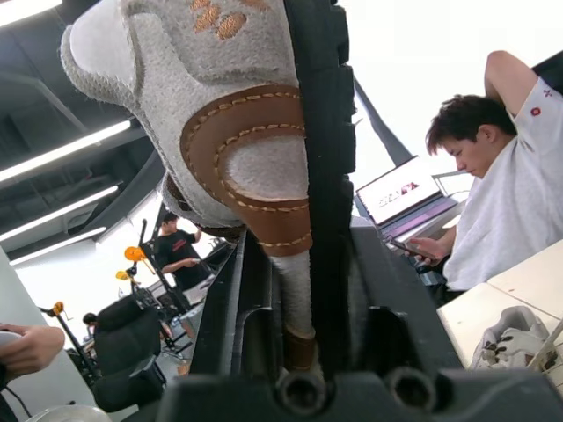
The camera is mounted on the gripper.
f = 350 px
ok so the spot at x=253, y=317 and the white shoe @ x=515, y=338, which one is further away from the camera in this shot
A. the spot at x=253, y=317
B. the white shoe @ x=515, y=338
B
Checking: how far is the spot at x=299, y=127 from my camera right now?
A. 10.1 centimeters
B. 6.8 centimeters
B
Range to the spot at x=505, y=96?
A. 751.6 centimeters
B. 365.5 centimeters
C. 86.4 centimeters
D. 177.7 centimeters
C
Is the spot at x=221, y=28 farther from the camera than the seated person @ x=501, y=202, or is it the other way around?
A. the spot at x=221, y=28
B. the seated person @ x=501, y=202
B
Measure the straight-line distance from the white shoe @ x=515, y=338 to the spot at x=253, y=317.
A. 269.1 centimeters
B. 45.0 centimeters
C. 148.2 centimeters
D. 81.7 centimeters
B
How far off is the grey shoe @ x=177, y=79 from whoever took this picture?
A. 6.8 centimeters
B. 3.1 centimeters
A
